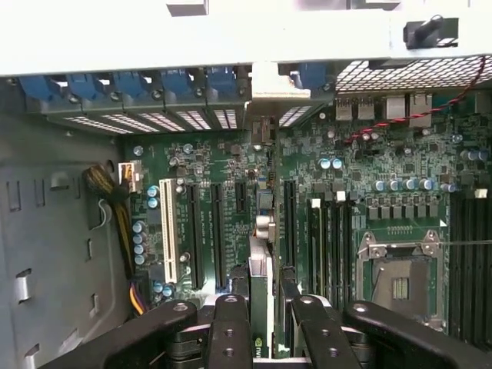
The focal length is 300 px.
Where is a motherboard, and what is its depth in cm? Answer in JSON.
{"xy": [347, 200], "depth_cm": 24.7}
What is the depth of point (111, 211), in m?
0.220
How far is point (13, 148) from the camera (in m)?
0.138
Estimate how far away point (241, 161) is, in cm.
25.6
